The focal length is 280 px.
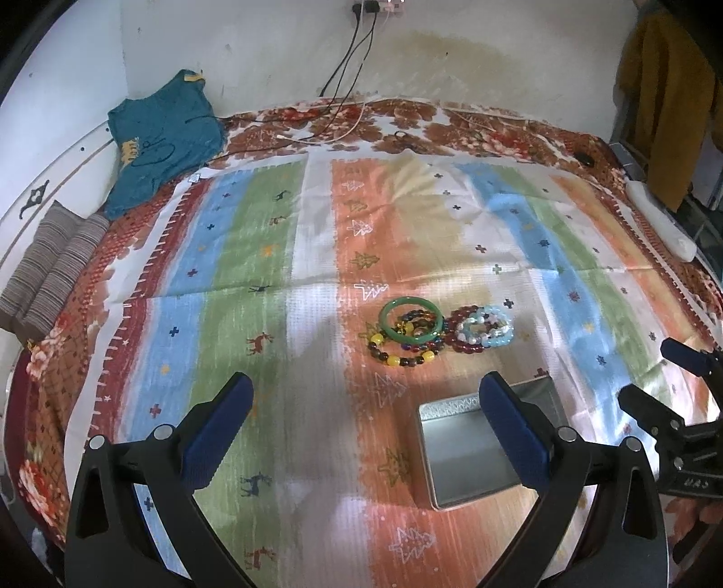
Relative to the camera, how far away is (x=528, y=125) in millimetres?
788

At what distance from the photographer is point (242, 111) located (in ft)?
2.517

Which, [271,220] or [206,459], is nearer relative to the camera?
[206,459]

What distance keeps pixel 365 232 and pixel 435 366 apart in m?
0.239

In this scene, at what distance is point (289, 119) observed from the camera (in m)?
0.740

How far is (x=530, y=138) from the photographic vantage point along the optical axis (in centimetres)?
74.2

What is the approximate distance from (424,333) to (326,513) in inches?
8.85

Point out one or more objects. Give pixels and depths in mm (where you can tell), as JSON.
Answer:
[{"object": "green bangle", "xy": [410, 321]}, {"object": "teal garment", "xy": [163, 136], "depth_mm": 566}, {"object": "striped folded cloth", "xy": [46, 265]}]

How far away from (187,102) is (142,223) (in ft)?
1.750

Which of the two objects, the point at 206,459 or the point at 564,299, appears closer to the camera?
the point at 206,459

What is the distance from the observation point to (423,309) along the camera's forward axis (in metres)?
0.351

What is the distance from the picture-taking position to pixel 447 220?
0.460m

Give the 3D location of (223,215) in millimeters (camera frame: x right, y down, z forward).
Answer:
(-272, -156, 462)

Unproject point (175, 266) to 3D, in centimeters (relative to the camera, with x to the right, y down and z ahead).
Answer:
(-31.9, -5.3, 38.3)

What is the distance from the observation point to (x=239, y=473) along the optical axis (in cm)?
20.7

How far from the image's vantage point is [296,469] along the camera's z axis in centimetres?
21.5

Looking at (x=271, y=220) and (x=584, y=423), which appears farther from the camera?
(x=271, y=220)

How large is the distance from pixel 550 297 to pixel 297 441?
39.4cm
